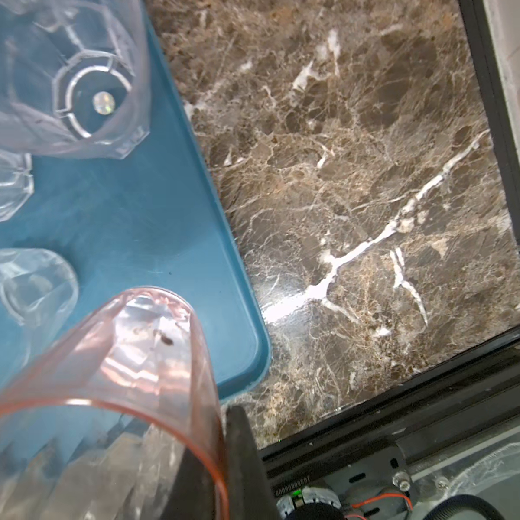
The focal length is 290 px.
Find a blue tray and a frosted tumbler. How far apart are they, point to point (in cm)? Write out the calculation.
Blue tray: pixel (131, 217), depth: about 21.5 cm
Frosted tumbler: pixel (44, 80), depth: about 19.6 cm
Offset across the image: about 9.9 cm
Depth offset = 21.5 - 19.6 = 1.9 cm
Total distance = sqrt(offset across the image^2 + depth offset^2) = sqrt(9.9^2 + 1.9^2) = 10.1 cm
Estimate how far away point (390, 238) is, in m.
0.234
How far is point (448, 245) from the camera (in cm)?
23.7
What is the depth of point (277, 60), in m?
0.206
